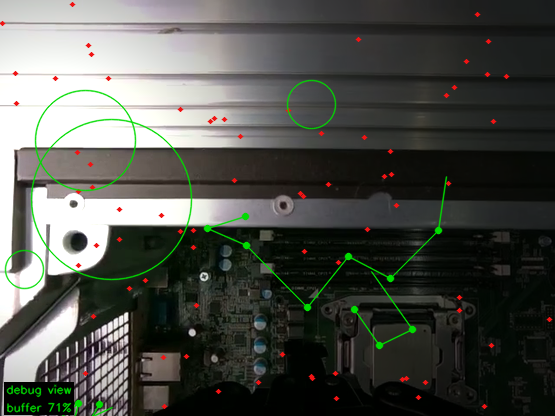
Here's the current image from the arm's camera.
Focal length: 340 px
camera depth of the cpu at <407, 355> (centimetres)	22
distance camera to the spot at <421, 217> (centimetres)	8
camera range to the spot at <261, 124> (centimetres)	26
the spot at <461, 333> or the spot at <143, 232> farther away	spot at <461, 333>
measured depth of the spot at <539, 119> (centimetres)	25
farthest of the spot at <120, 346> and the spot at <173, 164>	spot at <120, 346>
